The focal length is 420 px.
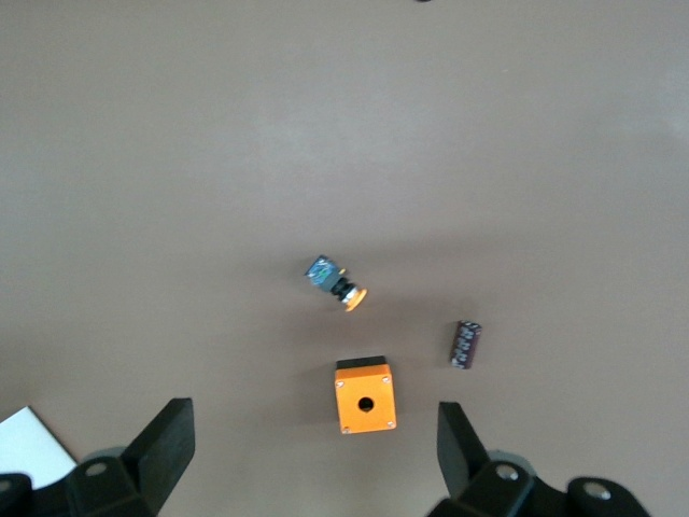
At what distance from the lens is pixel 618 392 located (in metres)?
0.601

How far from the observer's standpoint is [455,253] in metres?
0.566

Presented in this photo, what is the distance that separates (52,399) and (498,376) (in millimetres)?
648

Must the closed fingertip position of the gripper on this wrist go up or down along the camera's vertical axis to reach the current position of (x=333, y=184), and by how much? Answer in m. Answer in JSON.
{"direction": "up", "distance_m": 0.159}

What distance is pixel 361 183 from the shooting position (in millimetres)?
550

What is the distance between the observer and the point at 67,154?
0.542 m

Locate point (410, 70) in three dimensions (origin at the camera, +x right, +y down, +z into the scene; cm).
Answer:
(8.1, -24.1, 52.7)

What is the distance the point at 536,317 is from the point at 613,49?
1.181 ft

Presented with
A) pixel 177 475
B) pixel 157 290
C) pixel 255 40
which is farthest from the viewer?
pixel 157 290

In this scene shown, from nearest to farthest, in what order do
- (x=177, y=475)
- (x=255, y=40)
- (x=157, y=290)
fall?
(x=177, y=475) < (x=255, y=40) < (x=157, y=290)

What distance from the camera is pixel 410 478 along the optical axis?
2.042 ft

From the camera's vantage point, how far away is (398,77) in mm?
528

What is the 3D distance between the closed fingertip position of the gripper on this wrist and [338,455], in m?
0.507

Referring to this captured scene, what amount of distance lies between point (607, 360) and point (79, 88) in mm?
807

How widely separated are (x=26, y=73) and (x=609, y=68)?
74.4cm

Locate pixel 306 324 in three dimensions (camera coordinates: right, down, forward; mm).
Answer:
(-57, 90, 583)

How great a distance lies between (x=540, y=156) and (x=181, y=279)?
510 millimetres

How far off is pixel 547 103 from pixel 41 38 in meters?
0.647

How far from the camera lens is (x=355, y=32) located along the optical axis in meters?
0.519

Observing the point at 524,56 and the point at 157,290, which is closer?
the point at 524,56

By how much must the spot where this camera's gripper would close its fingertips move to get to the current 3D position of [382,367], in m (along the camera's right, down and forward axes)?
(0.058, 0.083, 0.390)

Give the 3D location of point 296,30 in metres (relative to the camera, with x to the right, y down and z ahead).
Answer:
(-0.063, -0.288, 0.519)

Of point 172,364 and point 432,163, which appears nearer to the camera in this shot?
point 432,163

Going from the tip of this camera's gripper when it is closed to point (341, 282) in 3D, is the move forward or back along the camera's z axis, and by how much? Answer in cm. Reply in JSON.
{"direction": "forward", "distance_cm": 38.8}

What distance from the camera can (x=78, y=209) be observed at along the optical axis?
1.818ft

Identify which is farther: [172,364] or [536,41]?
[172,364]

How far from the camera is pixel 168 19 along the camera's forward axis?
1.691ft
